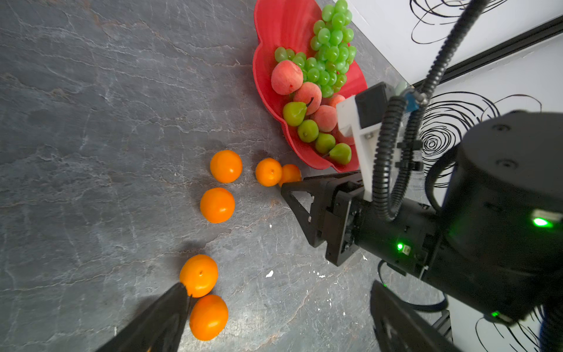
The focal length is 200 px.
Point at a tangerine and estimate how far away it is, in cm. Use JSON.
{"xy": [198, 276], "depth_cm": 16.6}
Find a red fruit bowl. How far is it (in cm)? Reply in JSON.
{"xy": [274, 25], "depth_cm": 27.7}
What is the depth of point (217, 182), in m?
0.217
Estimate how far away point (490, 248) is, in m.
0.100
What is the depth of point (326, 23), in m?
0.307
